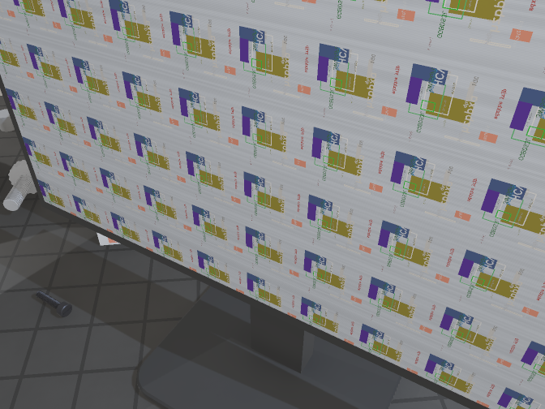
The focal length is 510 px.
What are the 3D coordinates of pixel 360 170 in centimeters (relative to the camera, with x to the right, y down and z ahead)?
(5.2, -2.0, 30.0)

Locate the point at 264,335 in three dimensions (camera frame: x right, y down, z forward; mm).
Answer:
(-7, 122, 473)

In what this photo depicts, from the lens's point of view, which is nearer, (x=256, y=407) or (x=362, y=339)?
(x=362, y=339)

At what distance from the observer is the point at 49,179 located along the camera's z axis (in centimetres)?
49.8

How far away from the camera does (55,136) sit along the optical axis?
0.449m

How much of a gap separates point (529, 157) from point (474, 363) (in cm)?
15.9

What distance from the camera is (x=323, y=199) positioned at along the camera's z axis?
32.8cm

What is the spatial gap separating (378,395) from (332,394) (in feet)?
0.135

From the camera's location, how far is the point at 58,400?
464 mm

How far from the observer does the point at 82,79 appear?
15.17 inches

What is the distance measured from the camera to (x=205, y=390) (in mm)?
463

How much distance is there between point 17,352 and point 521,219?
18.63 inches

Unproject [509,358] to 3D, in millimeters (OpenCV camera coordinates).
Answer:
(149, 97, 322)

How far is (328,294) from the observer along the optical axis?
37.8cm

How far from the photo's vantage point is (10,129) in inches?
32.63

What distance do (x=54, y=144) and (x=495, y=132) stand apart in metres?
0.372

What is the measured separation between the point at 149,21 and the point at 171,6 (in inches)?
0.91

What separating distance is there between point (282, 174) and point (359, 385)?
242 millimetres

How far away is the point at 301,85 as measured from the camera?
28.8cm
